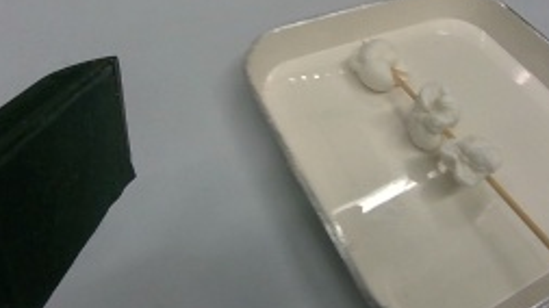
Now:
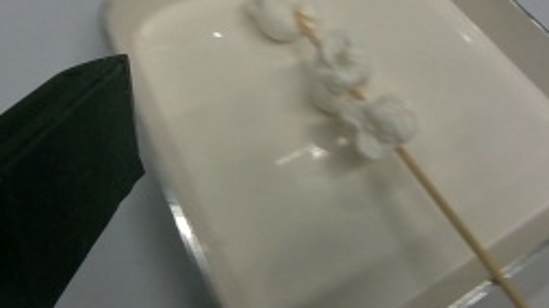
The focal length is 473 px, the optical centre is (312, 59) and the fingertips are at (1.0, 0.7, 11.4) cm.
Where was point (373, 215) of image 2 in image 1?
[469, 232]
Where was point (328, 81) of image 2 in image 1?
[428, 123]
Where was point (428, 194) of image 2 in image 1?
[517, 214]
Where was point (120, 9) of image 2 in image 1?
[254, 65]
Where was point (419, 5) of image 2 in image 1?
[490, 62]
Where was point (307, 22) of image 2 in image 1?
[400, 76]
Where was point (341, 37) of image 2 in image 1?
[436, 88]
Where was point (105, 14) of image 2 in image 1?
[246, 68]
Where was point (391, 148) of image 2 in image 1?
[483, 176]
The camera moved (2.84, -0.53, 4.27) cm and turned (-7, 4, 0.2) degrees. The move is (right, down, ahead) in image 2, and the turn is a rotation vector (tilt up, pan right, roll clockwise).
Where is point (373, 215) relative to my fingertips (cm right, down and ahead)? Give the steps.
Same point in image 1: (469, 232)
Lens distortion: small
Corrected for the turn = (469, 232) rotated by (7, -4, -0.2) degrees = (429, 166)
Parallax in x = 429 − 373 = 56 px
Pixels from centre = 429 − 312 = 117 px
Depth = (focal length × move right − pixels from centre × move ahead) ÷ parallax = (473 × 2.84 − 117 × 4.27) ÷ 56 = (1343.32 − 499.59) ÷ 56 = 843.73 ÷ 56 = 15.1 cm
Right of the camera = (x − centre x) × depth ÷ focal length = (373 − 312) × 15.1 ÷ 473 = 1.9 cm
Down from the camera = (y − centre y) × depth ÷ focal length = (215 − 59) × 15.1 ÷ 473 = 5.0 cm
From the fingertips = (right, down, depth) − fingertips = (1.9, 5.0, 15.1) − (1.0, 0.7, 11.4) = (0.9, 4.3, 3.7) cm
Between the fingers? no
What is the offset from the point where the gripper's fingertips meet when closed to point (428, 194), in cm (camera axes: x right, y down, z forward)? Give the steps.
Same point in image 1: (517, 214)
Lens distortion: small
Corrected for the turn = (517, 214) rotated by (7, -4, -0.2) degrees = (474, 148)
Parallax in x = 474 − 428 = 46 px
Pixels from centre = 474 − 312 = 162 px
Depth = (focal length × move right − pixels from centre × move ahead) ÷ parallax = (473 × 2.84 − 162 × 4.27) ÷ 46 = (1343.32 − 691.74) ÷ 46 = 651.58 ÷ 46 = 14.2 cm
Right of the camera = (x − centre x) × depth ÷ focal length = (428 − 312) × 14.2 ÷ 473 = 3.5 cm
Down from the camera = (y − centre y) × depth ÷ focal length = (194 − 59) × 14.2 ÷ 473 = 4.1 cm
From the fingertips = (right, down, depth) − fingertips = (3.5, 4.1, 14.2) − (1.0, 0.7, 11.4) = (2.5, 3.4, 2.8) cm
Between the fingers? no
